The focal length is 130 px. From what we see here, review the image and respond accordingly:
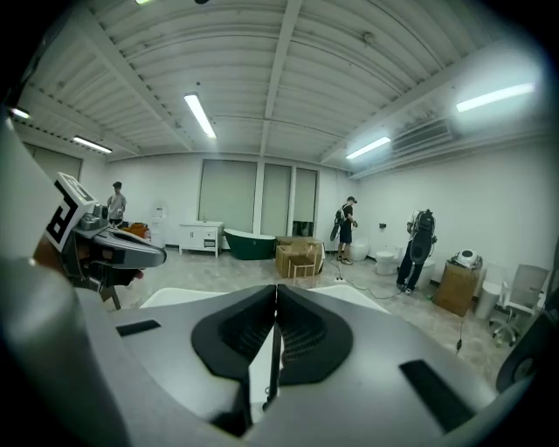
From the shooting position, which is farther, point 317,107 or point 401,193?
point 401,193

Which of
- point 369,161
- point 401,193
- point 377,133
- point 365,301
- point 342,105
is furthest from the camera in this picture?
point 369,161

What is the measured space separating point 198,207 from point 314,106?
3.61m

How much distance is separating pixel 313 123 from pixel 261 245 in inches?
112.69

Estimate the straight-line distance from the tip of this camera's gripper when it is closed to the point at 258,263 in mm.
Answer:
3038

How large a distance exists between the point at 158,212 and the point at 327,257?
193.74 inches

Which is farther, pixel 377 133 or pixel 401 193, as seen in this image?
pixel 401 193

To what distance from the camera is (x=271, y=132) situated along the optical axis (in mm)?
2584

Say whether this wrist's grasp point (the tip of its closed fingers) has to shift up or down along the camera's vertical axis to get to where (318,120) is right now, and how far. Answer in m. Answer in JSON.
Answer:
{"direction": "up", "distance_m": 1.967}

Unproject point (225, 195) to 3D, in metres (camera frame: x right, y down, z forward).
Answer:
(-1.542, -0.749, 3.542)

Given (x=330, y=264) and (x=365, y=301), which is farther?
(x=330, y=264)

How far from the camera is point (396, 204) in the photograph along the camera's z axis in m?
2.66

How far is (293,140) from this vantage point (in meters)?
2.91

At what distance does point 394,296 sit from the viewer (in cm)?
160.6

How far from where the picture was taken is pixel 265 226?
3.80 m

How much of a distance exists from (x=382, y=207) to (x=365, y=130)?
2.22m

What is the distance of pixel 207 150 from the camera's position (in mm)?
3064

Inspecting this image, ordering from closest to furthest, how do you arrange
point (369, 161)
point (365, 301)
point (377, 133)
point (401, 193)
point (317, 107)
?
point (365, 301)
point (317, 107)
point (377, 133)
point (401, 193)
point (369, 161)

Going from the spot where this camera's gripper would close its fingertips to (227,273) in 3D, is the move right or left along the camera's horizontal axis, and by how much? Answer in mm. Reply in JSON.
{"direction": "left", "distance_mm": 989}

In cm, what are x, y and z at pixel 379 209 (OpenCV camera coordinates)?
(279.7, -37.8, 321.5)

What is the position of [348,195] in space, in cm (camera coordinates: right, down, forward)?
(223.7, -87.7, 405.0)

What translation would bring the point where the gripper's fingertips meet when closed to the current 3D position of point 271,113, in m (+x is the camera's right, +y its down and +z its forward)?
(-0.139, -1.798, 1.644)

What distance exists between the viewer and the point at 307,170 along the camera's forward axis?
12.962 ft

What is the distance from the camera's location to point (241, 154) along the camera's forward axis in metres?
3.47

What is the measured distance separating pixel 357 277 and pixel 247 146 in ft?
13.55

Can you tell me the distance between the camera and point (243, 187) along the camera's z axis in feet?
11.87

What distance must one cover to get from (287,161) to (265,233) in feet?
7.40
